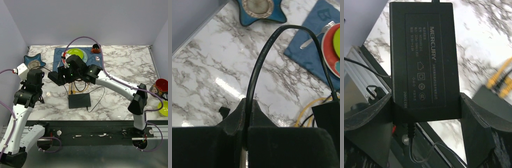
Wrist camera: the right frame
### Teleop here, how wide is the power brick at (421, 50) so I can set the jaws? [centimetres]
5.3

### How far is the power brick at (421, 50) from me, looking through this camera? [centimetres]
12.3

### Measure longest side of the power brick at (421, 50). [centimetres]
9.7

